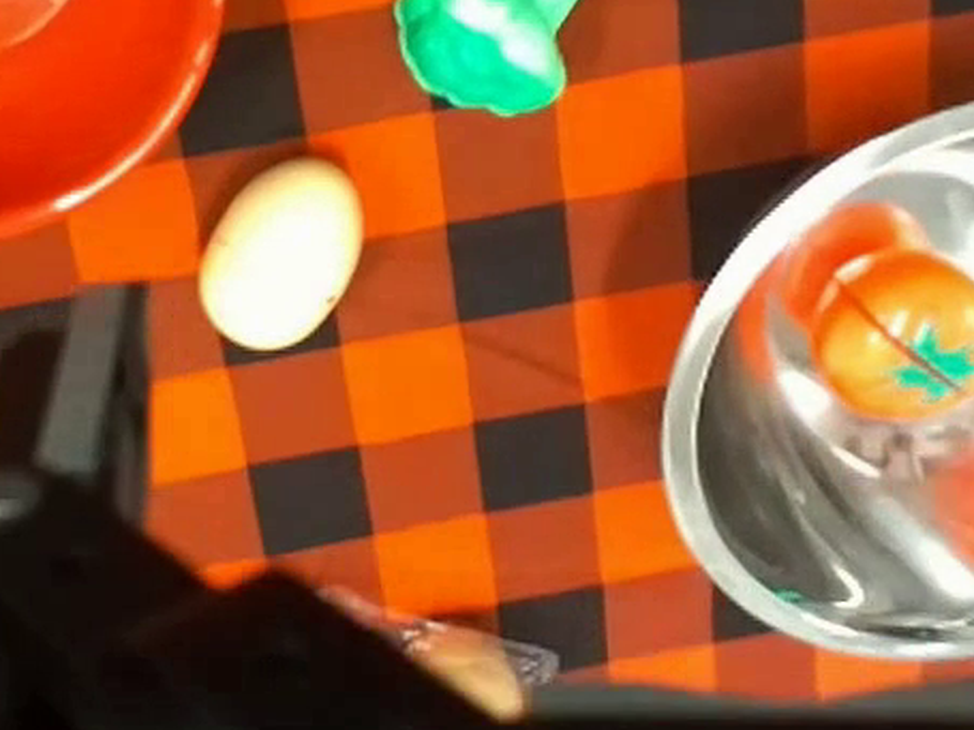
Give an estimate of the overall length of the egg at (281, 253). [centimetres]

~6.3 cm

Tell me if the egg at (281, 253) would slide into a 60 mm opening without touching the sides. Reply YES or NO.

YES

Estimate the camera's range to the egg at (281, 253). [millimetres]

~478 mm

